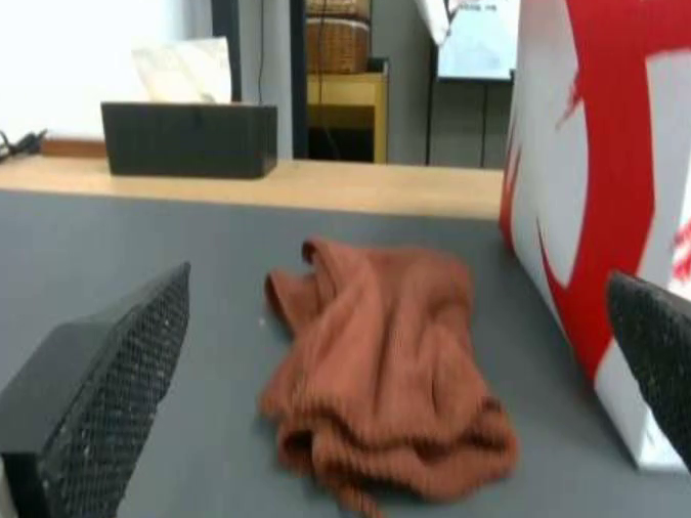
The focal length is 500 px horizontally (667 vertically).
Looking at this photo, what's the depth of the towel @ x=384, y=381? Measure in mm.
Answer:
Looks like 224 mm.
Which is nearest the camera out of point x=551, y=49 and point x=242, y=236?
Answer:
That would be point x=551, y=49.
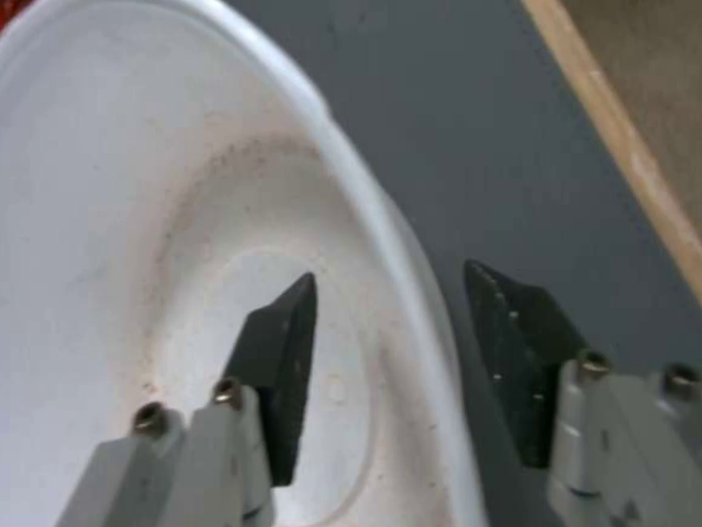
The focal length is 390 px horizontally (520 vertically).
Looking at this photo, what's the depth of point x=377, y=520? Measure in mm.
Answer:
Looks like 206 mm.
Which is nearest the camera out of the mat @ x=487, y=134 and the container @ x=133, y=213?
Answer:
That would be the mat.
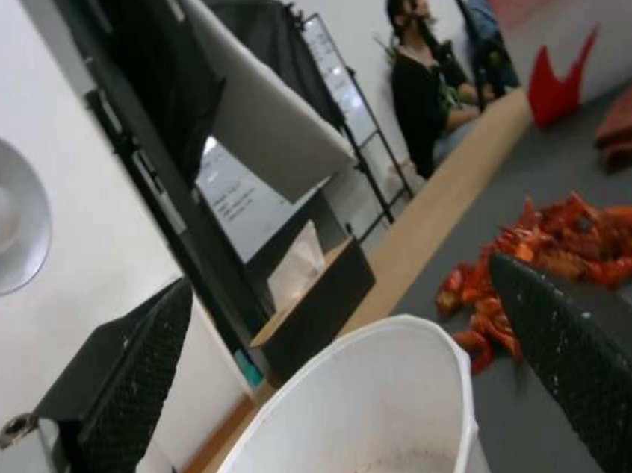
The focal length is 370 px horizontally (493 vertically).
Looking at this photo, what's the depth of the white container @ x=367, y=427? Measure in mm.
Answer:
Looks like 341 mm.
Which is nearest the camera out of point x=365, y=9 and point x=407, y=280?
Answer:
That would be point x=407, y=280.
